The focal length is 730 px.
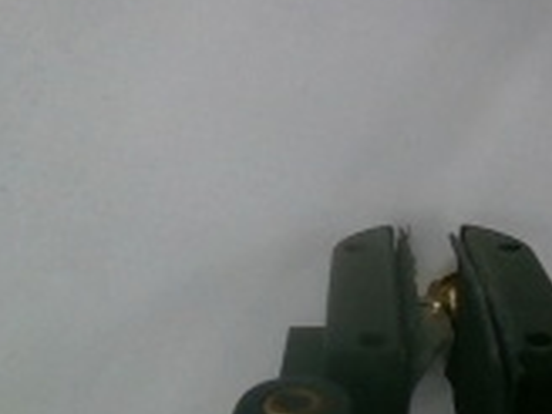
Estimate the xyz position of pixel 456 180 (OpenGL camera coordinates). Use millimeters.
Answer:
(28, 4, -111)

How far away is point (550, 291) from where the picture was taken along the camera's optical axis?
0.259 feet

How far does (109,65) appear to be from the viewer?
0.116 metres

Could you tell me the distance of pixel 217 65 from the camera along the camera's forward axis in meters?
0.115

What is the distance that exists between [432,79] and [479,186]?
0.060 feet

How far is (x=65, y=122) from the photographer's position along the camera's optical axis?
0.116 meters

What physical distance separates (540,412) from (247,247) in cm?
5.4

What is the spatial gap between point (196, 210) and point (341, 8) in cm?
3.8

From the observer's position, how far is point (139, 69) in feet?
0.380

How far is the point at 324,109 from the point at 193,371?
0.045 metres

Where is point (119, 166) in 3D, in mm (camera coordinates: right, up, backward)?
(-23, 6, -115)

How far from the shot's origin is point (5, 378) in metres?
0.113

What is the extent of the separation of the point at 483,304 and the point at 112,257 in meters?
0.058

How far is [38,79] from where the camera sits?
0.383ft

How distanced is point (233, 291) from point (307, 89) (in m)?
0.033

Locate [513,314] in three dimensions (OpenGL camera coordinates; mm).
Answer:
(26, -12, -76)

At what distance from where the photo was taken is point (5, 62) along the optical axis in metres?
0.117

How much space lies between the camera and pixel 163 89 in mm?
115
